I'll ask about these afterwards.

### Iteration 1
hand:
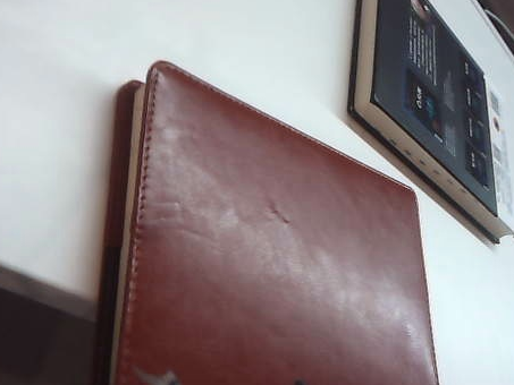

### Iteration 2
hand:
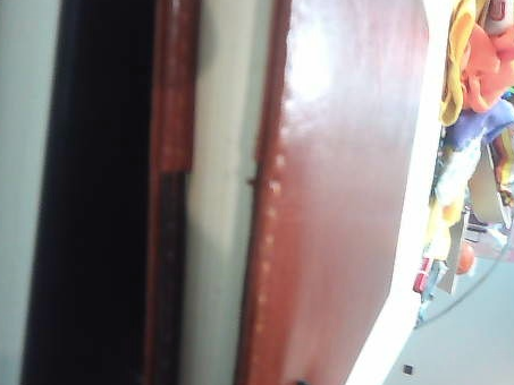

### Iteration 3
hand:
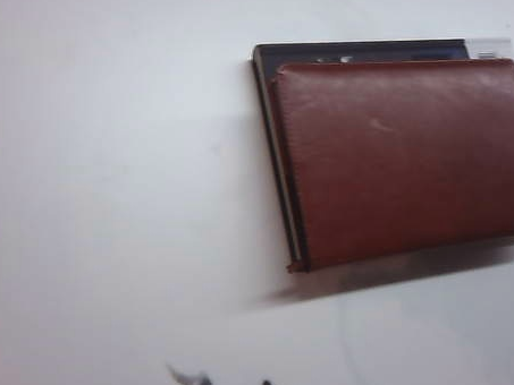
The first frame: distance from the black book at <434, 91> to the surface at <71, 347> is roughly 792 millimeters
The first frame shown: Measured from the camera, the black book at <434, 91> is 424 millimeters away.
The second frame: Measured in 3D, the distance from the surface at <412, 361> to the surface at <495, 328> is 810 millimeters.
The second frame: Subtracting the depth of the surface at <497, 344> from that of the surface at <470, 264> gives -3424 millimeters.
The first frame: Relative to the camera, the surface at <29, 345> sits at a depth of 893 millimeters.
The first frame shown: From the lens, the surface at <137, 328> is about 180 millimeters away.
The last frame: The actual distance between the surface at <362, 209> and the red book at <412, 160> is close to 59 millimeters.
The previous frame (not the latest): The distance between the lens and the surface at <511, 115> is 859 millimeters.
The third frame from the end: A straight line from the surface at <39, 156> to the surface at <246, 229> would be 88 millimeters long.
